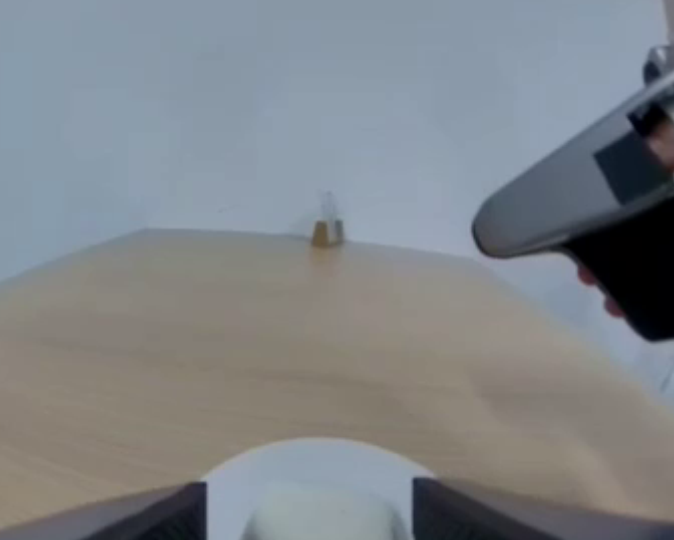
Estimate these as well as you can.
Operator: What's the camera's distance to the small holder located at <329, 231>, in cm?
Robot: 74.1 cm
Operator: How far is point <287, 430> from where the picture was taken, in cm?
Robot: 17.5 cm
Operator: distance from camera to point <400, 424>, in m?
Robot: 0.195 m
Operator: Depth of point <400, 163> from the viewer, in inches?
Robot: 31.3 in
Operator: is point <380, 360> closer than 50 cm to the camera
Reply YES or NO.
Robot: YES
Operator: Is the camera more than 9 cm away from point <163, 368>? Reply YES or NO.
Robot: YES
